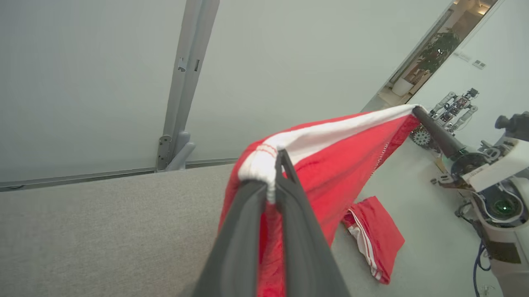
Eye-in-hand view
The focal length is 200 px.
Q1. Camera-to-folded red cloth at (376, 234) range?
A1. about 48.3 cm

